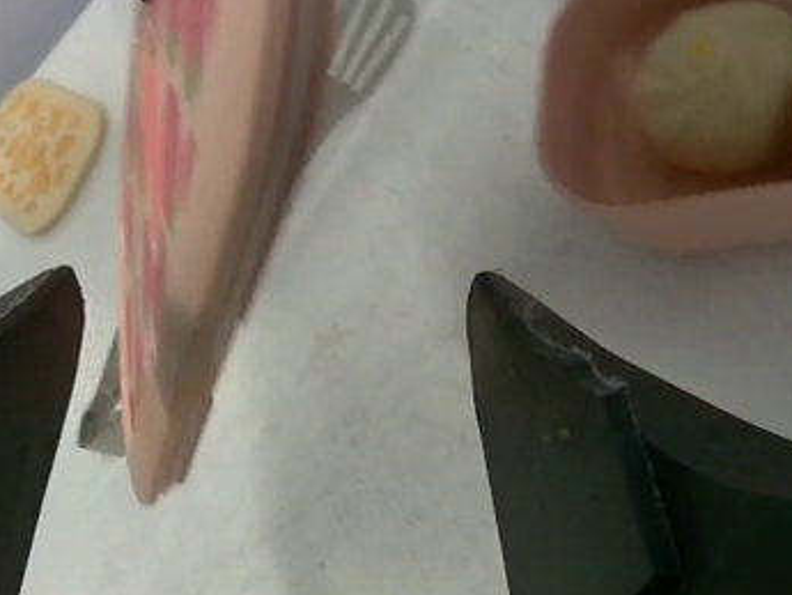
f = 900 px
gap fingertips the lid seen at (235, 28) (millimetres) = 63
